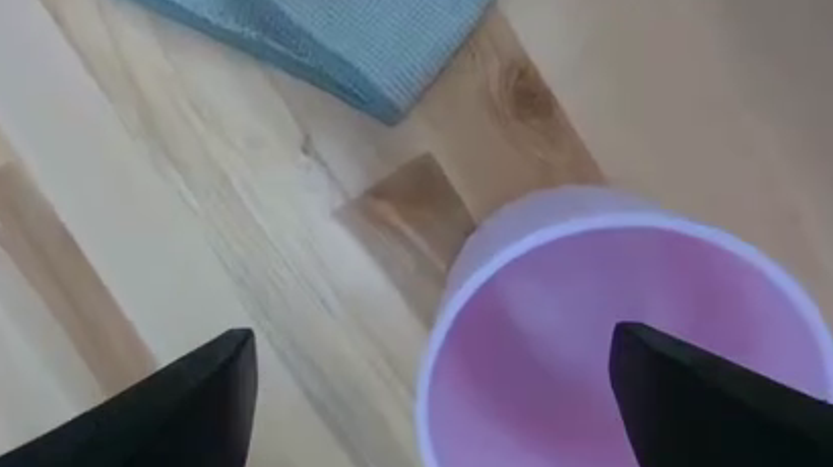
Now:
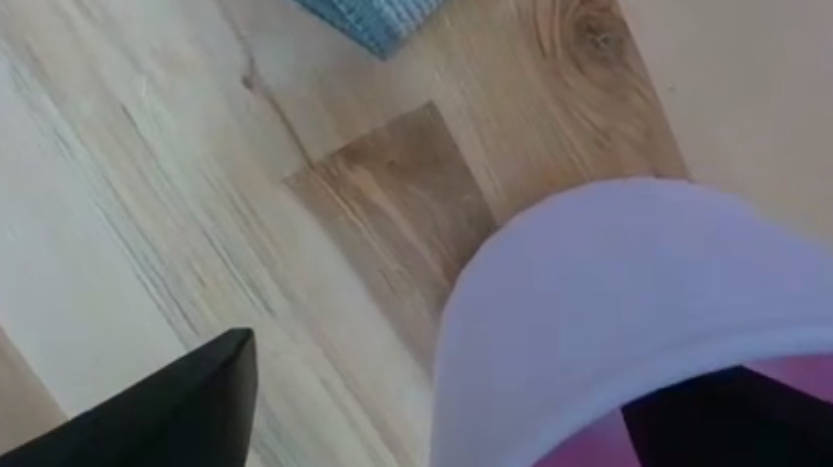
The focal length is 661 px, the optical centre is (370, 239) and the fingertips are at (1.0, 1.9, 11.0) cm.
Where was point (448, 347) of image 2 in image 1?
[442, 313]
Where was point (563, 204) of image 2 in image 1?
[517, 207]
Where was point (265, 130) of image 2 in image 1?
[317, 182]
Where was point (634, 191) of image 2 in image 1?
[563, 193]
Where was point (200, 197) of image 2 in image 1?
[275, 230]
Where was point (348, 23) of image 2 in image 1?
[366, 105]
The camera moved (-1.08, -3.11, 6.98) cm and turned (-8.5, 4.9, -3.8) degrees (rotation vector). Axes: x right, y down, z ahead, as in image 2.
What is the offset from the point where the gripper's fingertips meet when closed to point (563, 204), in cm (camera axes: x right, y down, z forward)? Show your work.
Match in image 1: (517, 207)
Lens distortion: small
Corrected for the turn = (517, 207) rotated by (8.5, -4.9, 3.8) degrees = (466, 117)
Shift in x = 466 - 563 = -97 px
Pixels from centre = 466 - 370 = 96 px
Depth = (focal length * move right - pixels from centre * move ahead) / shift = (661 * (-1.08) - 96 * 6.98) / (-97) = (-713.88 - 670.08) / (-97) = -1383.96 / (-97) = 14.3 cm
Right of the camera = (x - centre x) * depth / focal length = (563 - 370) * 14.3 / 661 = 4.2 cm
Down from the camera = (y - centre y) * depth / focal length = (204 - 239) * 14.3 / 661 = -0.8 cm
Offset = (right, down, depth) - fingertips = (4.2, -0.8, 14.3) - (1.0, 1.9, 11.0) = (3.2, -2.7, 3.3) cm
Between the fingers? no
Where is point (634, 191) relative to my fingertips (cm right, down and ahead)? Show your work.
Match in image 1: (563, 193)
Lens distortion: small
Corrected for the turn = (563, 193) rotated by (8.5, -4.9, 3.8) degrees = (512, 106)
Shift in x = 512 - 634 = -122 px
Pixels from centre = 512 - 370 = 142 px
Depth = (focal length * move right - pixels from centre * move ahead) / shift = (661 * (-1.08) - 142 * 6.98) / (-122) = (-713.88 - 991.16) / (-122) = -1705.04 / (-122) = 14.0 cm
Right of the camera = (x - centre x) * depth / focal length = (634 - 370) * 14.0 / 661 = 5.6 cm
Down from the camera = (y - centre y) * depth / focal length = (191 - 239) * 14.0 / 661 = -1.0 cm
Offset = (right, down, depth) - fingertips = (5.6, -1.0, 14.0) - (1.0, 1.9, 11.0) = (4.6, -2.9, 3.0) cm
Between the fingers? no
